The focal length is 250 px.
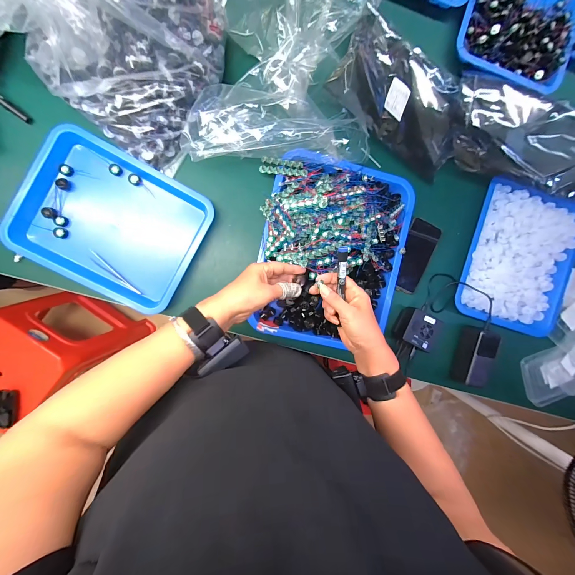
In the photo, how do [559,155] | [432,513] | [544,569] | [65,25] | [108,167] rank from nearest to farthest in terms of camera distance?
[432,513], [65,25], [108,167], [559,155], [544,569]

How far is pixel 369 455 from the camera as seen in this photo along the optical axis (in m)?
0.241

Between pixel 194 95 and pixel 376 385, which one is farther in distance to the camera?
pixel 194 95

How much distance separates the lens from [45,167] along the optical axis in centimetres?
48.1

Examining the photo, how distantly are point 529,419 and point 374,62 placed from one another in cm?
101.4

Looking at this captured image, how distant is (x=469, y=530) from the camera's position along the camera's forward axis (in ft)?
0.916

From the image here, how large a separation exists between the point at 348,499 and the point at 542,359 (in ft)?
2.358

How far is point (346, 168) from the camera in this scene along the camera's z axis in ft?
1.674

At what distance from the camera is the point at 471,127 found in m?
0.553

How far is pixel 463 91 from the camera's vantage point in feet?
1.813

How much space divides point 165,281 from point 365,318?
412 millimetres

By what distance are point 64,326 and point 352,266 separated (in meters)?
1.427

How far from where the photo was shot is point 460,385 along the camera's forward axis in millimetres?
609

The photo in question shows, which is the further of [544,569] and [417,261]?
[544,569]

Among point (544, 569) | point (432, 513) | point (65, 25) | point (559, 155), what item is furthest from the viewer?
point (544, 569)

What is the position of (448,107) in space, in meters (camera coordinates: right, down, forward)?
(0.352, -0.395, 0.554)

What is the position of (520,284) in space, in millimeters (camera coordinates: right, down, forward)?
(525, -6, 570)

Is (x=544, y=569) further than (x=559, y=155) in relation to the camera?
Yes

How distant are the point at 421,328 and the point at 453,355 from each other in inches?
5.92

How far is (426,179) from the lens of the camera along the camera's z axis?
0.568 metres

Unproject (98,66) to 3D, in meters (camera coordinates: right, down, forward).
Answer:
(-0.314, -0.368, 0.421)

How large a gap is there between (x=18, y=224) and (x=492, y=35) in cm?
101.6

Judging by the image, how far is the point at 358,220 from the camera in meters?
0.495
